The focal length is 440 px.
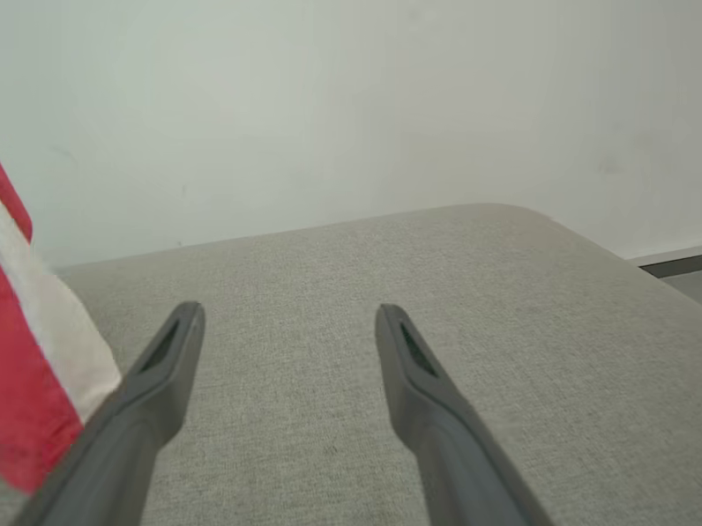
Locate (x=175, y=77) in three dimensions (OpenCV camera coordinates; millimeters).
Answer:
(-247, -262, 579)

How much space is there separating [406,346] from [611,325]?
10.19 inches

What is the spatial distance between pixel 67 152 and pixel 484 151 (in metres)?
0.66

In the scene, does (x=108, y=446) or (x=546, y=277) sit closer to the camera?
(x=108, y=446)

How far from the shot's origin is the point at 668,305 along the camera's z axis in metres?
0.32

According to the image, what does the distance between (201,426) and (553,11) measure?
0.73 meters

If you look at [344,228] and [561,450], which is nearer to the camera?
[561,450]

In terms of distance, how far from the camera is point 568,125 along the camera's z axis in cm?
75.6

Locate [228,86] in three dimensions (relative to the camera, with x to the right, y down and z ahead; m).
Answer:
(-0.176, -0.254, 0.601)

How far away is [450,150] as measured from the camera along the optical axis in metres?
0.73

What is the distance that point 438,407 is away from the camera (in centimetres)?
7.8

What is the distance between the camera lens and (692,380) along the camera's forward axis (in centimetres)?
25.6

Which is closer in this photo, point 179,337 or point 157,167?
point 179,337

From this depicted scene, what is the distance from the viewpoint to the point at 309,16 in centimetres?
58.4

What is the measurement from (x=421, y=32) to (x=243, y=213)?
0.38 m

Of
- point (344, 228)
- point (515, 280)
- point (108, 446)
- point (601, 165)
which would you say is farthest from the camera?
point (601, 165)

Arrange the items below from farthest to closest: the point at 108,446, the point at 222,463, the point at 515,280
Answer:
the point at 515,280, the point at 222,463, the point at 108,446

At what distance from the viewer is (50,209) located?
2.040 feet

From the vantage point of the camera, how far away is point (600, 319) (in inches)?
12.03

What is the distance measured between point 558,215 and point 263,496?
2.612ft

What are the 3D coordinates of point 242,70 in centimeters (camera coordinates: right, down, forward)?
(-15.4, -27.4, 59.4)

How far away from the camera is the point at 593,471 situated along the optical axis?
0.21 metres

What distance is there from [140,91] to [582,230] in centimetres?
81.5
